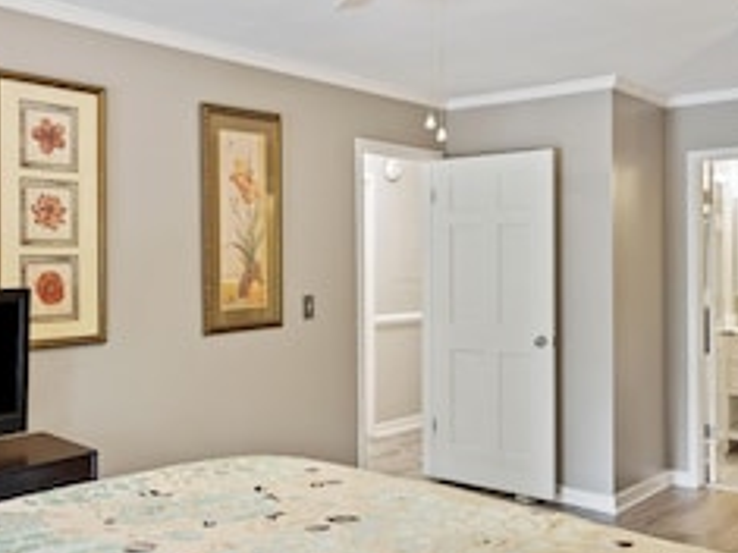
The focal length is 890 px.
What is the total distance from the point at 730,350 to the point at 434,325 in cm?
254

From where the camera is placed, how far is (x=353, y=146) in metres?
4.99

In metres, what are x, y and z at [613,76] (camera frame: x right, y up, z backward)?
(1.30, 1.09, -5.04)

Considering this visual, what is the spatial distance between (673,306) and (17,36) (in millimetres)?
4230

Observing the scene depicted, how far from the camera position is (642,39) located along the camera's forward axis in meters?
4.29

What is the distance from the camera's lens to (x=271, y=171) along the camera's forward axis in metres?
4.45

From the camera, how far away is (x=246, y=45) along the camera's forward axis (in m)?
4.18

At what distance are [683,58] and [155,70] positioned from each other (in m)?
2.63

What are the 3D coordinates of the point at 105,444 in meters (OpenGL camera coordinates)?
(-1.13, -0.71, -3.65)

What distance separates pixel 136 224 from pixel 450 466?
9.25ft

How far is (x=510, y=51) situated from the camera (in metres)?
4.51

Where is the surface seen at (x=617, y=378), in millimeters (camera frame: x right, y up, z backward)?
(1359, -570, -5245)

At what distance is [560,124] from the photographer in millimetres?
5313

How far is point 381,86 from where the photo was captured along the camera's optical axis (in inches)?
201

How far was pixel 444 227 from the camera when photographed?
5652 mm

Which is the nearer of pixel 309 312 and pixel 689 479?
pixel 309 312

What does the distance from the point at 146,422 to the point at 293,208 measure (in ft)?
4.58

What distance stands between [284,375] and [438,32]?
6.02 feet

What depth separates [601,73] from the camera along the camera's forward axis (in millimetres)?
5015
